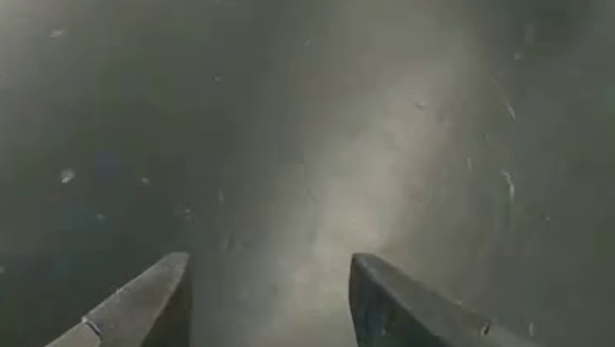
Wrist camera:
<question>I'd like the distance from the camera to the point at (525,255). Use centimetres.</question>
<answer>17.1 cm</answer>
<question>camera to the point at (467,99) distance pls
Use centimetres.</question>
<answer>19.3 cm</answer>
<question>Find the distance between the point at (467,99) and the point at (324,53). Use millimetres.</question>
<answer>51 mm</answer>
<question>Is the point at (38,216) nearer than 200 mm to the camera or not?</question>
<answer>yep</answer>
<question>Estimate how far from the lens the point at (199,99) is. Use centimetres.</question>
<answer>17.6 cm</answer>
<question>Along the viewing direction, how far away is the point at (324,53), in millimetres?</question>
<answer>192 mm</answer>
